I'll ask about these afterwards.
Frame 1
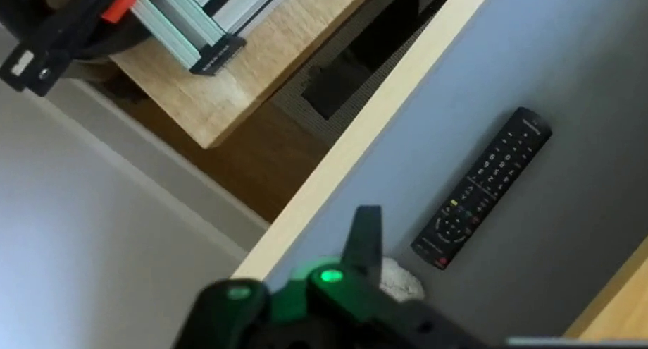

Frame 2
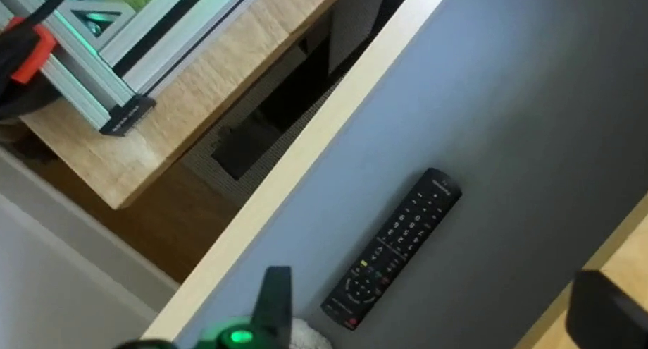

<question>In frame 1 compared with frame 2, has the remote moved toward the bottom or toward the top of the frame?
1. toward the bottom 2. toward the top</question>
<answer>2.</answer>
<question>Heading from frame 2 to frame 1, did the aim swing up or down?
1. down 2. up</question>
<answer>1.</answer>
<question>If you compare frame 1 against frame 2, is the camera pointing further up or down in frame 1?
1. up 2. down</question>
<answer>2.</answer>
